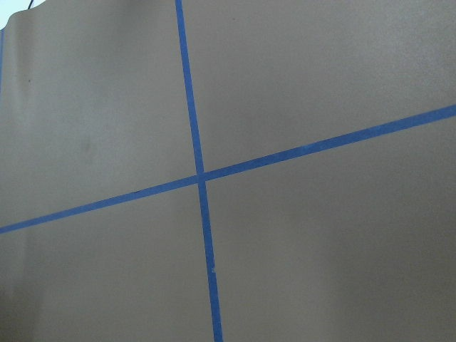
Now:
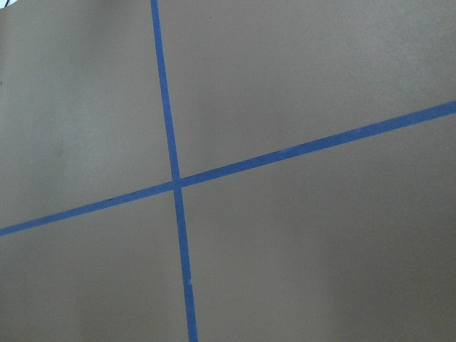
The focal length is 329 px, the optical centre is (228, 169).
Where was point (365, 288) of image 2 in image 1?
[384, 277]
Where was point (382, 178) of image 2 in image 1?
[401, 173]
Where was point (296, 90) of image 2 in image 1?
[318, 88]
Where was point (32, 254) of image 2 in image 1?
[61, 243]
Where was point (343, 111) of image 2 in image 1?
[363, 109]
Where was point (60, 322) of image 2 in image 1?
[88, 307]
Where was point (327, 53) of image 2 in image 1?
[348, 53]
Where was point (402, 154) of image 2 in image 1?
[421, 150]
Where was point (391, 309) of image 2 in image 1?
[408, 297]
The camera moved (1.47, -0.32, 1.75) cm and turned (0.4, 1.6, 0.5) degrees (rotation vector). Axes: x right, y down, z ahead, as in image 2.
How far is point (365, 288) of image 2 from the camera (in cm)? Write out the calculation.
Match in image 1: (384, 277)
Lens distortion: small
Without the rotation = (384, 277) rotated by (-0.4, -1.6, -0.5) degrees = (374, 277)
Shift in y = 277 − 288 = -11 px
Pixels from centre = 277 − 169 = 108 px
Depth = (focal length × move down − pixels from centre × move ahead) / shift = (329 × (-0.32) − 108 × 1.75) / (-11) = (-105.28 − 189) / (-11) = -294.28 / (-11) = 26.8 cm
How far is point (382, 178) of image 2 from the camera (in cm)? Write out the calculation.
Match in image 1: (401, 173)
Lens distortion: small
Without the rotation = (401, 173) rotated by (-0.4, -1.6, -0.5) degrees = (389, 174)
Shift in x = 389 − 382 = 7 px, too small to triangulate
Depth ≈ 27.8 cm
